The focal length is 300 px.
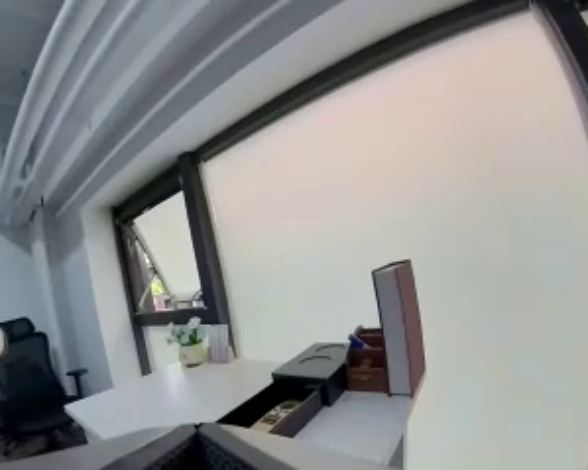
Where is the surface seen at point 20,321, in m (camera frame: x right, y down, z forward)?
(-1.945, 0.588, 1.489)

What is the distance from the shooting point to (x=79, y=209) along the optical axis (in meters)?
1.73

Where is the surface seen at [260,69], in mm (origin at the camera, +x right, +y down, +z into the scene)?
(-92, -590, 1026)

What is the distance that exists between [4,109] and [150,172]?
206.5cm

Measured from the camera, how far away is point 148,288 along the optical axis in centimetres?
198.7

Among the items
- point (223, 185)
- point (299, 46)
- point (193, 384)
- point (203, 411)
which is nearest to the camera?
point (203, 411)

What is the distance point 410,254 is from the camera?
3.544ft

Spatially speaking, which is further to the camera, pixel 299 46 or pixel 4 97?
pixel 4 97

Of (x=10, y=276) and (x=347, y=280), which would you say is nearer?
(x=347, y=280)

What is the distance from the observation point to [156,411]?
0.62 metres

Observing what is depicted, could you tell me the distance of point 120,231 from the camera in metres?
1.94

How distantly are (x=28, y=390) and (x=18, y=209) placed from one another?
1435mm

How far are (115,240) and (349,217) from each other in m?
1.68

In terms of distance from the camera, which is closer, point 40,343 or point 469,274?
point 469,274

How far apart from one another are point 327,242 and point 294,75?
66.2 centimetres

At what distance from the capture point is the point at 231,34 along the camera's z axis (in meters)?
1.02

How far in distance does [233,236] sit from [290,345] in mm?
599

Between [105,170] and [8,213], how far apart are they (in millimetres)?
1170

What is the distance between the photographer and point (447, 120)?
1.01 meters

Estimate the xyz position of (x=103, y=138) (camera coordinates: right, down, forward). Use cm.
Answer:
(-105.8, -60.5, 147.3)

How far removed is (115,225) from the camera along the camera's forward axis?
194.5 centimetres

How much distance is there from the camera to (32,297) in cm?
195.4

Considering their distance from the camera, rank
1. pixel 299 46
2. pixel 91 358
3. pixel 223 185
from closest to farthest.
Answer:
pixel 299 46 < pixel 223 185 < pixel 91 358
